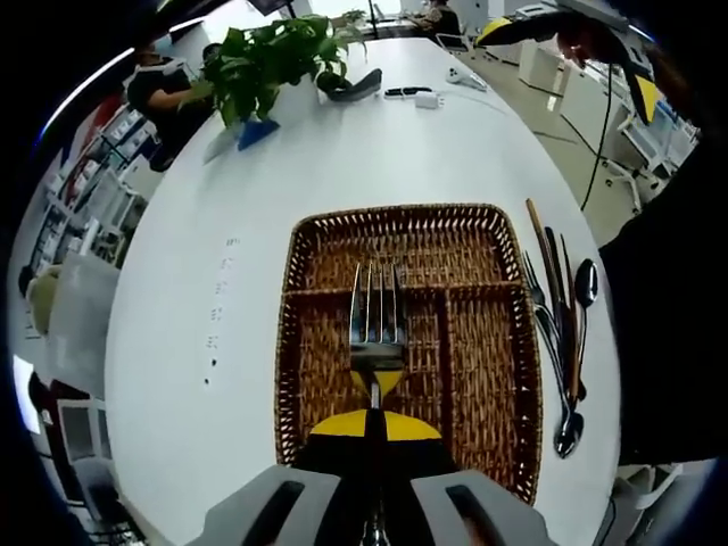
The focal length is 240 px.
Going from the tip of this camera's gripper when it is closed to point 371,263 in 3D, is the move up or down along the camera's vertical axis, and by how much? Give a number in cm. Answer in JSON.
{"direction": "up", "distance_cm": 8.9}

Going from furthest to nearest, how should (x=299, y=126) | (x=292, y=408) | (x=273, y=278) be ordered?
1. (x=299, y=126)
2. (x=273, y=278)
3. (x=292, y=408)

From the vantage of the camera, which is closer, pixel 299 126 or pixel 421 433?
pixel 421 433

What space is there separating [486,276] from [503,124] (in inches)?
15.42

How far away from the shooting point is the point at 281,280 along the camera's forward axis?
30.7 centimetres

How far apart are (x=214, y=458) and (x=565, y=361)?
49.5 cm

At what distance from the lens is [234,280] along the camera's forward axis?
12.68 inches

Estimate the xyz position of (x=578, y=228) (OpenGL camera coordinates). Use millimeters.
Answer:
(317, 107, -269)

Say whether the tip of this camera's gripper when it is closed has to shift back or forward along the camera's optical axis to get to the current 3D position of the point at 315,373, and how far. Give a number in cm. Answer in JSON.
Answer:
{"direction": "forward", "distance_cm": 12.7}

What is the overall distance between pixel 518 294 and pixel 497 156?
0.909 feet

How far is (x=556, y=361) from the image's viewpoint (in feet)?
0.707

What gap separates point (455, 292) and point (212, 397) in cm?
35.6

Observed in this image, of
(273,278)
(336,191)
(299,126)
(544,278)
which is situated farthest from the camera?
(299,126)

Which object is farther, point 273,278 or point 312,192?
point 312,192

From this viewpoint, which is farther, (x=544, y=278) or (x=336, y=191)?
(x=336, y=191)

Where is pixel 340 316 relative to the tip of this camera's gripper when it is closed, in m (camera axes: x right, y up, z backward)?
(-0.038, 0.027, -0.142)

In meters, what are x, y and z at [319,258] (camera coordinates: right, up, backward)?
(-0.075, 0.047, -0.299)

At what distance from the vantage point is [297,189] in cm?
36.3

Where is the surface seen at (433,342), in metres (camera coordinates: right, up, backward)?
(0.059, -0.049, -0.244)

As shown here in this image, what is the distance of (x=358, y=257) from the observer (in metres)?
0.291

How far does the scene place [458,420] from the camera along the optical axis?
0.701ft

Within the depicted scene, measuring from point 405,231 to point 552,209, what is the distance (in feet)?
0.801

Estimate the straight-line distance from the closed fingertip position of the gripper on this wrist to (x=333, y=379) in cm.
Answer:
13.6

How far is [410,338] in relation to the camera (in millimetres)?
249

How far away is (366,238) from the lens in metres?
0.299

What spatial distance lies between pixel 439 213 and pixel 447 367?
0.575ft

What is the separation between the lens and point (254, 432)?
0.798 feet
